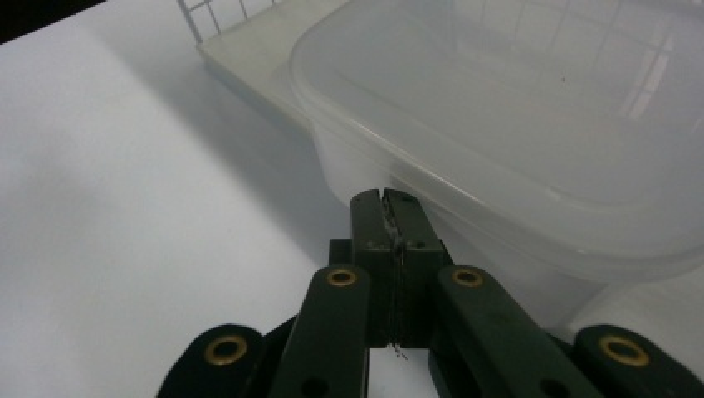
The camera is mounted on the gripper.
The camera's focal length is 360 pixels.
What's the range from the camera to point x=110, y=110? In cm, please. 24.1 centimetres
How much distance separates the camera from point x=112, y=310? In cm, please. 16.0 centimetres
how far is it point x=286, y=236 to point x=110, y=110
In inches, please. 6.6 inches
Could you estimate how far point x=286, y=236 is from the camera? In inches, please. 6.8 inches
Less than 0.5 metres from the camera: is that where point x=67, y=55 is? yep
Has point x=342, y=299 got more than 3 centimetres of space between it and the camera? yep
